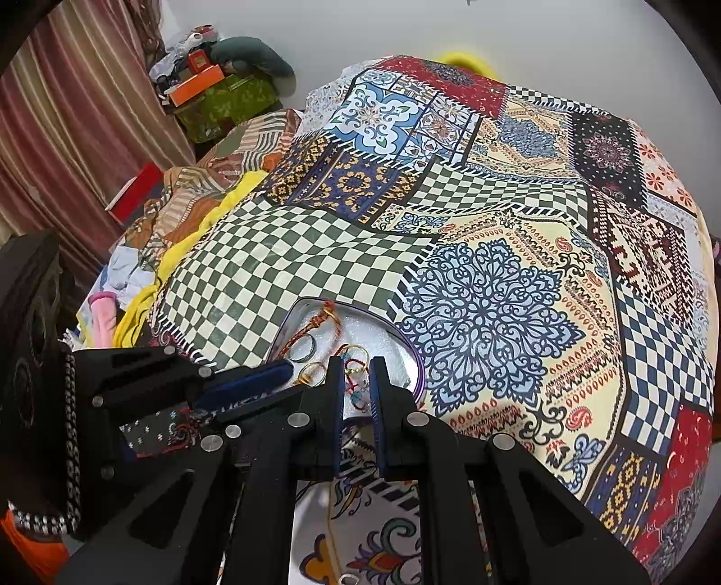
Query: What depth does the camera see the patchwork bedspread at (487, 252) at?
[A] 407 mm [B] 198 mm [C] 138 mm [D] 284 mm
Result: B
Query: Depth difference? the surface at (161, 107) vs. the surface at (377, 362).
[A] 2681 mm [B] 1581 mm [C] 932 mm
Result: C
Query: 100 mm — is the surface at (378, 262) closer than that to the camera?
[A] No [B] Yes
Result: A
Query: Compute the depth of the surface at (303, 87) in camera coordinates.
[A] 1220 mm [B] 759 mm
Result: A
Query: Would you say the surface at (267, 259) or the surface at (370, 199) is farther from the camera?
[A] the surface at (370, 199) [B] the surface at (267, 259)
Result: A
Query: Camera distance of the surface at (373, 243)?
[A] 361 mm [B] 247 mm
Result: B
